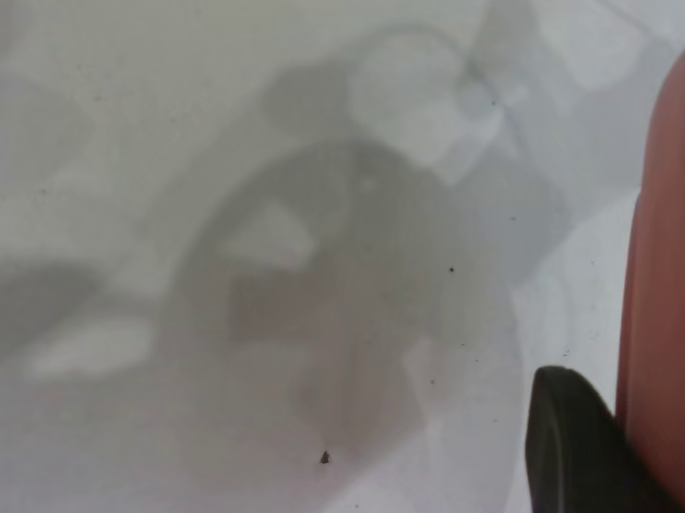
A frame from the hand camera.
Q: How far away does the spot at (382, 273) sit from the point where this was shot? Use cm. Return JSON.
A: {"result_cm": 28.3}
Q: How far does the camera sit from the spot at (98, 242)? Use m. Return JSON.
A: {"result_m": 0.225}
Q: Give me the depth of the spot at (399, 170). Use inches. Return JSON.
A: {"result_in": 11.6}
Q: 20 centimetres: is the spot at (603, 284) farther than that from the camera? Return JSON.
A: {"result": true}
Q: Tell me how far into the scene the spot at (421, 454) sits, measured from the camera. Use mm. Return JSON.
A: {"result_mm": 282}
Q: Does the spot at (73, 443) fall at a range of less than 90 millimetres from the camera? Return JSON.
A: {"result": false}
